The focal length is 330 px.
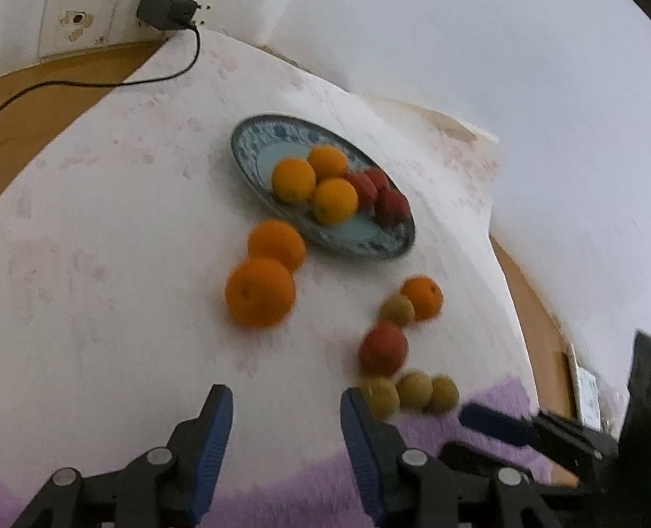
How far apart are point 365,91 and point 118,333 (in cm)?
52.7

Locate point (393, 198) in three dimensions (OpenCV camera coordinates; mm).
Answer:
(58, -57, 274)

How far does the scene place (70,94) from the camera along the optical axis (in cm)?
19.8

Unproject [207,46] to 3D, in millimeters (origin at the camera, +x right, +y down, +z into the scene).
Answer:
(-131, -274, 317)

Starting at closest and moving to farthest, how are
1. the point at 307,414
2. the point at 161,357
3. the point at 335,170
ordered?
the point at 161,357, the point at 307,414, the point at 335,170

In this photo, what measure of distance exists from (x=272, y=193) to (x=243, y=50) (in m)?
0.27

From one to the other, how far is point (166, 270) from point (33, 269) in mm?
74

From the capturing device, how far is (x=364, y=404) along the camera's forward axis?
101mm

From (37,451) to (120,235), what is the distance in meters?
0.12

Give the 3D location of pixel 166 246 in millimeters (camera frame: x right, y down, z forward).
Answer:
(-87, -12, 165)

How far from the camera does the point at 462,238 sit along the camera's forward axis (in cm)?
40.9

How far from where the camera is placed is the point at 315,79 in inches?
16.80

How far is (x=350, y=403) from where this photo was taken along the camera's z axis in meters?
0.10

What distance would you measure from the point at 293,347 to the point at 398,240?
148mm

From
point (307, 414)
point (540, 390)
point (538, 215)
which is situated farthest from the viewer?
point (538, 215)

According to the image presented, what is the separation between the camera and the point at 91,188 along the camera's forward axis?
0.16m

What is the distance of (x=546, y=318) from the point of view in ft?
1.57

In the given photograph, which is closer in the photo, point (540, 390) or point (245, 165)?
point (245, 165)

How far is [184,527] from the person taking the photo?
54 millimetres

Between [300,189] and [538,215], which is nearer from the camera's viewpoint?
[300,189]

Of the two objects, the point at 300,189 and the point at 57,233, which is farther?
the point at 300,189

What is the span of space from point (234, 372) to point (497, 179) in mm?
496

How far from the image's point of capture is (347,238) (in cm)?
25.1
